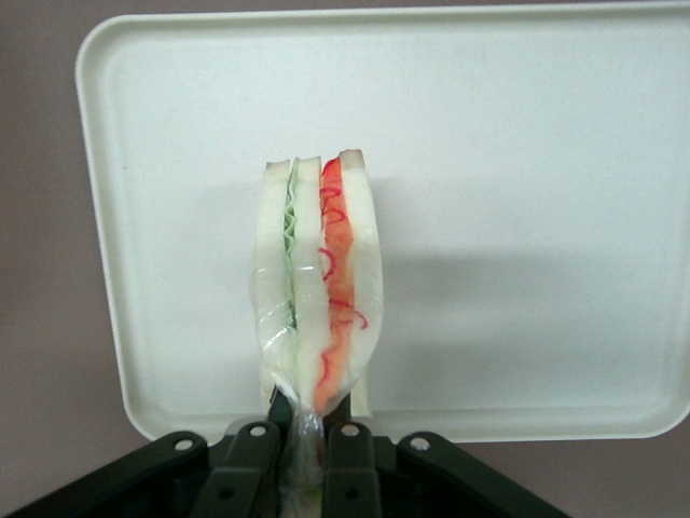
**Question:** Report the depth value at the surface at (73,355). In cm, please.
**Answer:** Around 28.4 cm

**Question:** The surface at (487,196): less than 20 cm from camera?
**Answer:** No

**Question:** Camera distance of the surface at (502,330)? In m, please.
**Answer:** Around 0.276 m

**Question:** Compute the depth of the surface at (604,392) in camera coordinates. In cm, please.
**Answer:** Around 28.6 cm

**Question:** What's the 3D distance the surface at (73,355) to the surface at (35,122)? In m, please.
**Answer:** Around 0.152 m

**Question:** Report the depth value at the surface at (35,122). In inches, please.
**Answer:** Around 9.9 in

